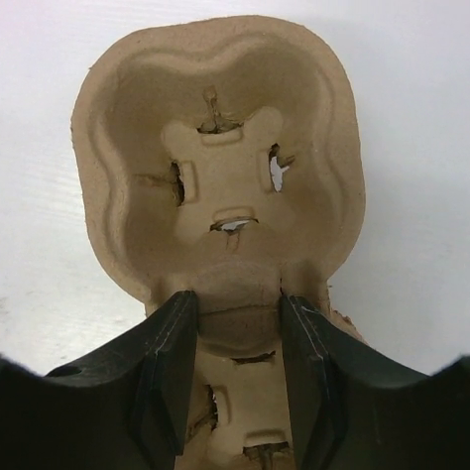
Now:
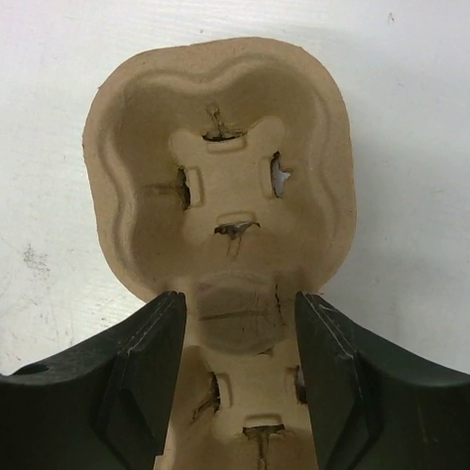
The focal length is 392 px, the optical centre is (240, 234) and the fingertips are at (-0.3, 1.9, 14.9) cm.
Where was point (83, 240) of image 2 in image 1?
[43, 282]
